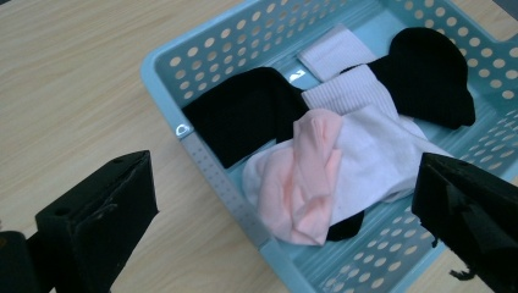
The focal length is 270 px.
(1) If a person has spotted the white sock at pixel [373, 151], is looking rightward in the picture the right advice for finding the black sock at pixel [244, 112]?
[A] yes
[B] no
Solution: B
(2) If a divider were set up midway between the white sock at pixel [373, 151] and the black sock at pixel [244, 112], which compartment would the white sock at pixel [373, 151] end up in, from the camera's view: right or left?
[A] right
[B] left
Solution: A
